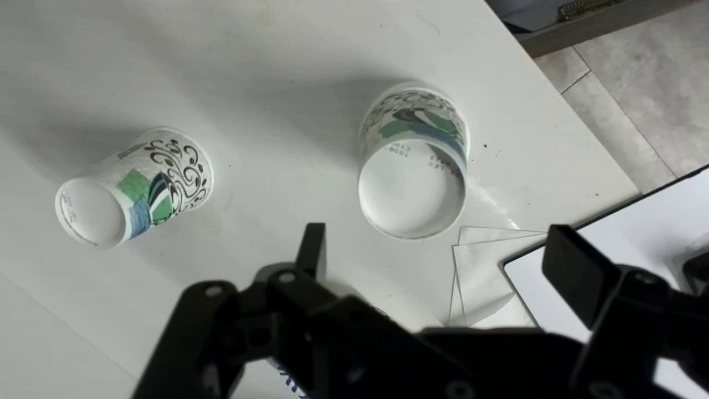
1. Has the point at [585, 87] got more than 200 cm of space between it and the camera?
No
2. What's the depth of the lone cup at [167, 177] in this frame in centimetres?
34.9 cm
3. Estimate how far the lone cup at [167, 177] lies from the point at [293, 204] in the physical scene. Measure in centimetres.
11.9 cm
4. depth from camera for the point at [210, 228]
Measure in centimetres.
43.4 cm
